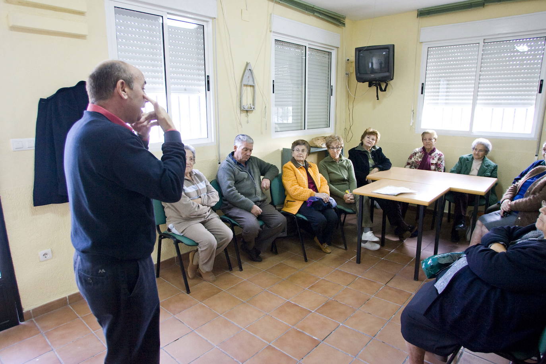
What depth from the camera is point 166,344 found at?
7.03ft

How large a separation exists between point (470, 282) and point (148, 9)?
9.96 feet

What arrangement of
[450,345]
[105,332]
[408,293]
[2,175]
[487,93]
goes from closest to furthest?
[105,332] → [450,345] → [2,175] → [408,293] → [487,93]

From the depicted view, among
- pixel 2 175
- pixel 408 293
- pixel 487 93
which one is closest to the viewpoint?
pixel 2 175

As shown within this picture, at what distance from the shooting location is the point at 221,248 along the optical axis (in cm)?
299

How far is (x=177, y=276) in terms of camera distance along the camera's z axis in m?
3.06

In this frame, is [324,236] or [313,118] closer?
[324,236]

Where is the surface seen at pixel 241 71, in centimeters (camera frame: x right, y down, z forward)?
(-34, -119, 363)

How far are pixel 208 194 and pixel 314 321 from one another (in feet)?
4.61

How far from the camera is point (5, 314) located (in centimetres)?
232

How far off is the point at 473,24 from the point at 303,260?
11.8 ft

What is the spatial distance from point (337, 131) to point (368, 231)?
216cm

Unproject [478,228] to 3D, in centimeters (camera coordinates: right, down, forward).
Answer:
(194, 44, 320)

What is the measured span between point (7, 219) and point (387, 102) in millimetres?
4696

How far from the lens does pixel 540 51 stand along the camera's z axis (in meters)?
3.91

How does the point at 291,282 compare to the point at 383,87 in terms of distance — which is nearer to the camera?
the point at 291,282

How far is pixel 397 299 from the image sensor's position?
2.64 metres

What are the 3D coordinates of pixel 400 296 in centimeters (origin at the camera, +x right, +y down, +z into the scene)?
(101, 91, 268)

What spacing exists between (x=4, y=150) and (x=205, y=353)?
72.8 inches

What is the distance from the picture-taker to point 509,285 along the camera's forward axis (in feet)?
4.77

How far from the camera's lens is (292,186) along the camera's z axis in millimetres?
3535

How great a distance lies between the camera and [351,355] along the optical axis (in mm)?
2031
